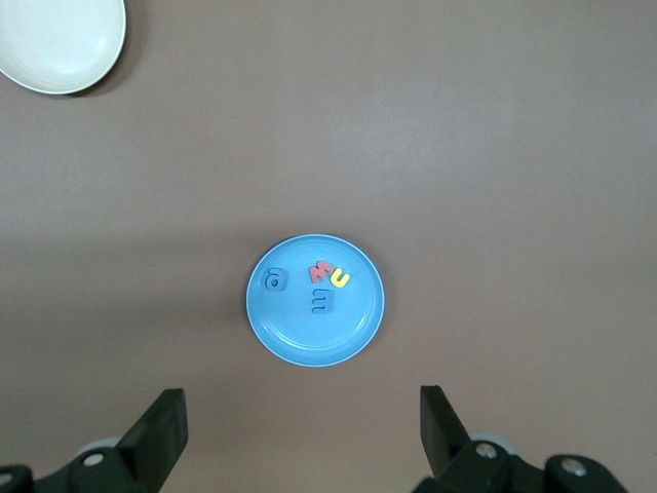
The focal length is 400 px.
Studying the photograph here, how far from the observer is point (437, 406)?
13.0 centimetres

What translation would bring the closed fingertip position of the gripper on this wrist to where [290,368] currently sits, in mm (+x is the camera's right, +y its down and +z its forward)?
(-52, 125, 447)

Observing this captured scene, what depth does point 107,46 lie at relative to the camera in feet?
1.730

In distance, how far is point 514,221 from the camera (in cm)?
57.4

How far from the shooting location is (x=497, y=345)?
1.986 feet

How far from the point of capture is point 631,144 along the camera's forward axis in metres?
0.555

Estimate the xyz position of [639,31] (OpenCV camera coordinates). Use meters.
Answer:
(0.415, -0.292, 0.531)

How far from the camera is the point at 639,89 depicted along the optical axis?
0.543 metres

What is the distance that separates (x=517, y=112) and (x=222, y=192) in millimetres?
429

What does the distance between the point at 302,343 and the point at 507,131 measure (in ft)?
1.389

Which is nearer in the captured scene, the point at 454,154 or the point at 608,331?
the point at 454,154

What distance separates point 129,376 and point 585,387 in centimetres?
71.2

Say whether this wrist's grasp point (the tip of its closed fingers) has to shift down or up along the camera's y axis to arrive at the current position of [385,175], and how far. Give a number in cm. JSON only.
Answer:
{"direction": "up", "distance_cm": 16.3}

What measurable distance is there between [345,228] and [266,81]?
23.0cm

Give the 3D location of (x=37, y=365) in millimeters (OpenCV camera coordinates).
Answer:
(-454, 181, 609)

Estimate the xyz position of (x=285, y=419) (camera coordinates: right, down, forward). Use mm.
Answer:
(-71, 270, 625)

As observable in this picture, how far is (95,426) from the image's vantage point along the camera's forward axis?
2.054 feet

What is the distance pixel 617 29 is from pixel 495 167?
0.239 metres

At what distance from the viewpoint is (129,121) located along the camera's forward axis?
54.9cm

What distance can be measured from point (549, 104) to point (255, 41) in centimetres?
41.4

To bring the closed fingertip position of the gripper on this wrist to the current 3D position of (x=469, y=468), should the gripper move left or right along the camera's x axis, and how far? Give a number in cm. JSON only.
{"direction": "right", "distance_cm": 4.5}

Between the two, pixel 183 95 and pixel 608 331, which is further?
pixel 608 331

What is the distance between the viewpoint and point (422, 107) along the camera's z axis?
54.7cm

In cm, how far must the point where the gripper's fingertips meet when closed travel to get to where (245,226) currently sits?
43.5
